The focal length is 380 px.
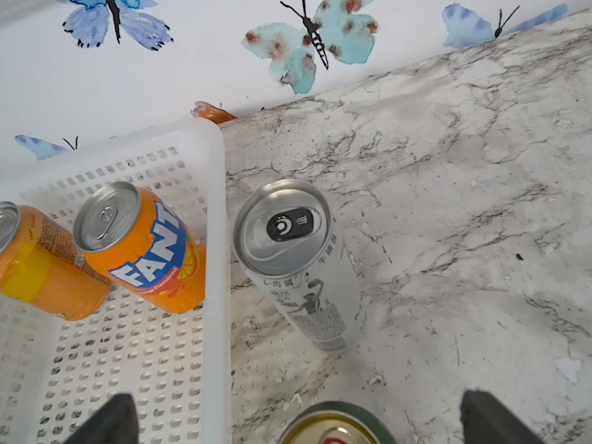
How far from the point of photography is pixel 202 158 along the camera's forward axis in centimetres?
32.4

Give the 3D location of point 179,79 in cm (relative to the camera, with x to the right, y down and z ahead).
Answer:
(-13.8, -15.7, 43.3)

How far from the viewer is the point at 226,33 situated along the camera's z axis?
0.396 metres

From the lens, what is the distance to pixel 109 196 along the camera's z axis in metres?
0.271

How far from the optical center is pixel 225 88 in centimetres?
44.7

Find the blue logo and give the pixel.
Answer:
[150,259]

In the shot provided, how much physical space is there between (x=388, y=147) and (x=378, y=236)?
95 millimetres

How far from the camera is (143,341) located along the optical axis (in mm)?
344

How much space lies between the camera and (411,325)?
11.67 inches

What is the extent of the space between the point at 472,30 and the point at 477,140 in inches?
5.51

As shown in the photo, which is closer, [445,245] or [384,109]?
[445,245]

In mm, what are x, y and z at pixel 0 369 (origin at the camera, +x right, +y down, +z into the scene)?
(-253, 117, 323)

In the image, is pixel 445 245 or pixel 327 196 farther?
pixel 327 196

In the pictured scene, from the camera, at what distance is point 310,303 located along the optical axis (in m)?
0.206

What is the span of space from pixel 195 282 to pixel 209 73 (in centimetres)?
23.8

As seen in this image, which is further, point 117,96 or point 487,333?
point 117,96

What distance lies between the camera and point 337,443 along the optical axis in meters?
0.170

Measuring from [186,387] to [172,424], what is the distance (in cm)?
2.7
